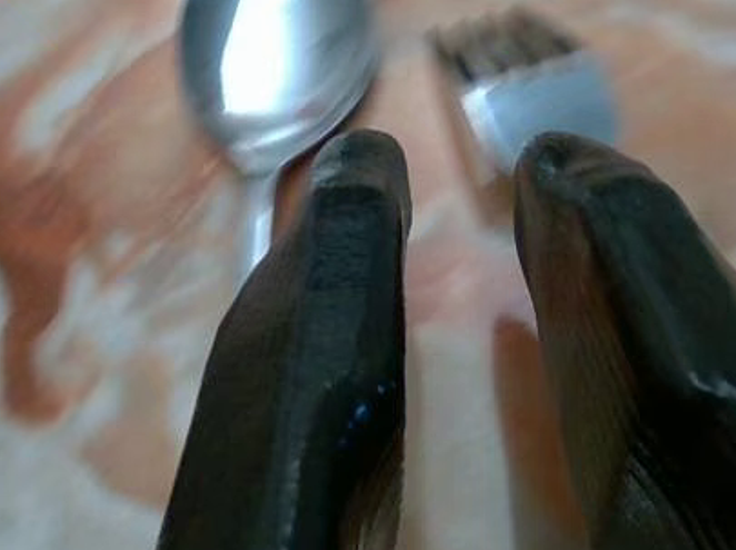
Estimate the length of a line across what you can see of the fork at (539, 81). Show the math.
Physical size ≈ 2.7 cm
Endpoints: (455, 109), (599, 63)
Apparent size = sqrt((599 - 455)^2 + (109 - 63)^2) = 151 px
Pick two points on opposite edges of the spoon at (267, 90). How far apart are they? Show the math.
Physical size ≈ 3.6 cm
Endpoints: (192, 114), (376, 57)
Apparent size = sqrt((376 - 192)^2 + (114 - 57)^2) = 193 px
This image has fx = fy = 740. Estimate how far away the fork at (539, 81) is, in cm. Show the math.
Distance = focal length * physical size / apparent size = 740 * 2.7 / 151 = 13.2 cm
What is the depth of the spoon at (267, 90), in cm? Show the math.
Distance = focal length * physical size / apparent size = 740 * 3.6 / 193 = 13.8 cm
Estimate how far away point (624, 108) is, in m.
0.14
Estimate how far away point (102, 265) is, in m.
0.13
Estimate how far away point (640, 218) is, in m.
0.07
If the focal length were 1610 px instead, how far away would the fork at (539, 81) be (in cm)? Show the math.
Distance = focal length * physical size / apparent size = 1610 * 2.7 / 151 = 28.8 cm
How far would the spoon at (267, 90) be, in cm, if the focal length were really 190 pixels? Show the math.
Distance = focal length * physical size / apparent size = 190 * 3.6 / 193 = 3.5 cm
